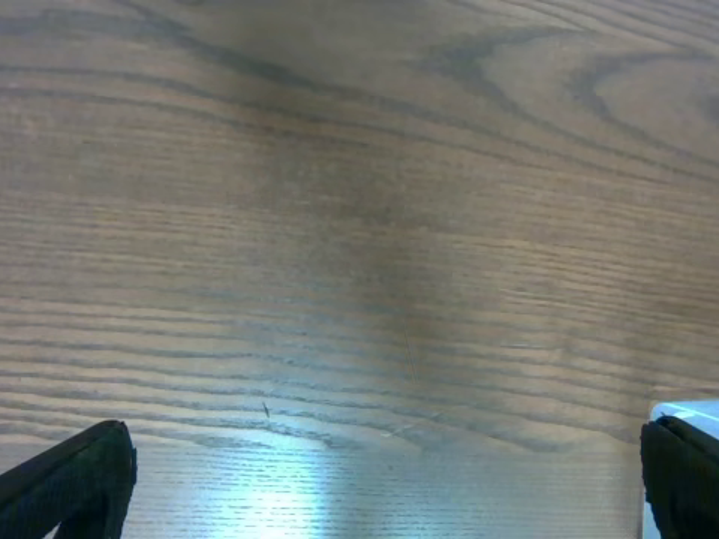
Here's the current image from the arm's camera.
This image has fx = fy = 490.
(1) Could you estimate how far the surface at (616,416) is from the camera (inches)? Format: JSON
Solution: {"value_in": 12.7}
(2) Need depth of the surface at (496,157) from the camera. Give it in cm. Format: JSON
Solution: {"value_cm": 31.6}
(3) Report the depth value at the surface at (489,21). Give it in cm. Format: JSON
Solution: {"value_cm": 31.6}
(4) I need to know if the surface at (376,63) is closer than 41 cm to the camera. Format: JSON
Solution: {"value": true}
